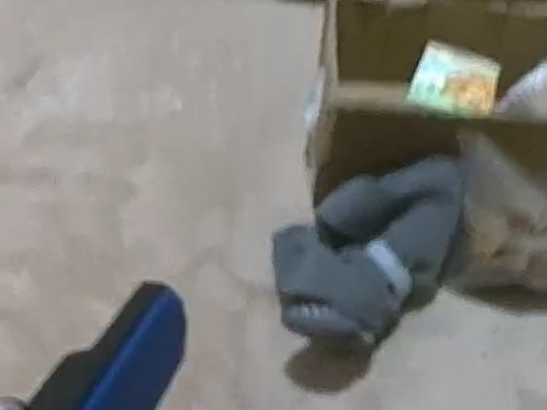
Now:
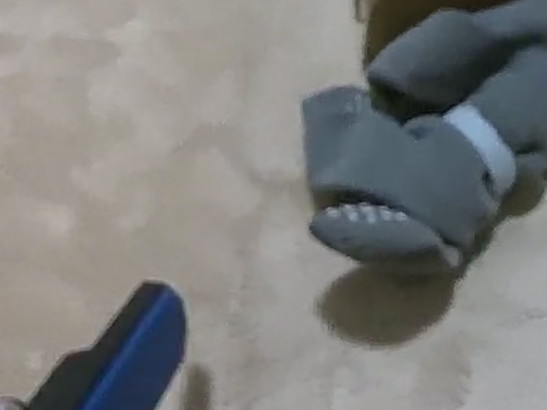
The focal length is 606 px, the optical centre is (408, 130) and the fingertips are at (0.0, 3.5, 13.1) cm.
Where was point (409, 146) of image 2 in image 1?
[341, 268]
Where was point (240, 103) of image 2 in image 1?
[228, 233]
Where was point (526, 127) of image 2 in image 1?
[418, 254]
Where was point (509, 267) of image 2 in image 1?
[410, 345]
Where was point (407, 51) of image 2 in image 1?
[338, 205]
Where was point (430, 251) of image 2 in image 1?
[354, 334]
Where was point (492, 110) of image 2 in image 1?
[395, 243]
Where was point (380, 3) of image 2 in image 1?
[322, 165]
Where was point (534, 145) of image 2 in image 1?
[424, 265]
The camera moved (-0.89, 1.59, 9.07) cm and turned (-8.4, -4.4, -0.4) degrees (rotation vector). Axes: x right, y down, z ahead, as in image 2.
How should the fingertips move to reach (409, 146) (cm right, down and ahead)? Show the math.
Same point in image 1: (341, 268)
Lens distortion: too large to triangulate
Estimated depth ≈ 15.4 cm
Right of the camera = (x - centre x) * depth / focal length = (409 - 408) * 15.4 / 606 = 0.0 cm
Down from the camera = (y - centre y) * depth / focal length = (146 - 130) * 15.4 / 606 = 0.4 cm
From the fingertips = (right, down, depth) - fingertips = (0.0, 0.4, 15.4) - (0.0, 3.5, 13.1) = (0.0, -3.1, 2.3) cm
Between the fingers? no
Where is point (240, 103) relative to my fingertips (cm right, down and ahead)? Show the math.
Same point in image 1: (228, 233)
Lens distortion: too large to triangulate
Estimated depth ≈ 19.2 cm
Right of the camera ≈ -5.5 cm
Down from the camera ≈ -0.9 cm
From the fingertips = (right, down, depth) - fingertips = (-5.5, -0.9, 19.2) - (0.0, 3.5, 13.1) = (-5.5, -4.4, 6.1) cm
Between the fingers? no
